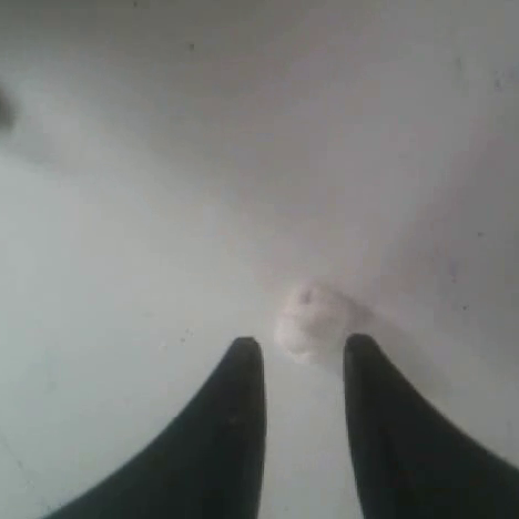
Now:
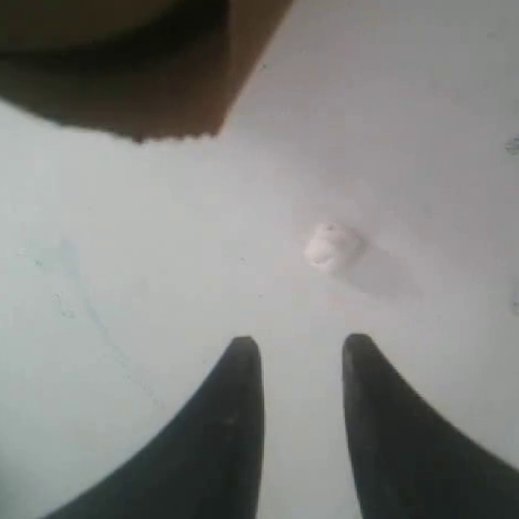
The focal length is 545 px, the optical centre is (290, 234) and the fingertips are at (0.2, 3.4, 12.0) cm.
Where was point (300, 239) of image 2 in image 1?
[267, 312]
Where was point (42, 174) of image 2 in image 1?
out of view
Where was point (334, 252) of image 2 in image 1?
[313, 341]
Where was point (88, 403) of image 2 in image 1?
out of view
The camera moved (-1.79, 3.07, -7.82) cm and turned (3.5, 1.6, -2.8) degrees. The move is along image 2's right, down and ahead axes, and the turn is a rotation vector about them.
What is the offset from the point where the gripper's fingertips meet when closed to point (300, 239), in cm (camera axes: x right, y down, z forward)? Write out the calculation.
Match in image 1: (267, 312)
Lens distortion: small
With the camera's turn undone = (267, 312) rotated by (-3.5, -1.6, 2.8) degrees = (247, 345)
Disparity in y = 345 - 239 = 106 px
Pixels from centre = 345 - 234 = 111 px
Depth = (focal length * move down - pixels from centre * move ahead) / disparity = (545 * 3.07 - 111 * (-7.82)) / 106 = (1673.15 - (-868.02)) / 106 = 2541.17 / 106 = 24.0 cm
Right of the camera = (x - centre x) * depth / focal length = (300 - 290) * 24.0 / 545 = 0.4 cm
Down from the camera = (y - centre y) * depth / focal length = (239 - 234) * 24.0 / 545 = 0.2 cm
Offset = (right, down, depth) - fingertips = (0.4, 0.2, 24.0) - (0.2, 3.4, 12.0) = (0.2, -3.2, 12.0) cm
Is that point where the fingertips would close? no
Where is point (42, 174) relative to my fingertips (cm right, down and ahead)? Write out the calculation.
Match in image 1: out of view, so can't triangulate
Depth: about 24.6 cm
Right of the camera = (x - centre x) * depth / focal length = (42 - 290) * 24.6 / 545 = -11.2 cm
Down from the camera = (y - centre y) * depth / focal length = (174 - 234) * 24.6 / 545 = -2.7 cm
Offset = (right, down, depth) - fingertips = (-11.2, -2.7, 24.6) - (0.2, 3.4, 12.0) = (-11.4, -6.1, 12.6) cm
Is that point where the fingertips would close? no
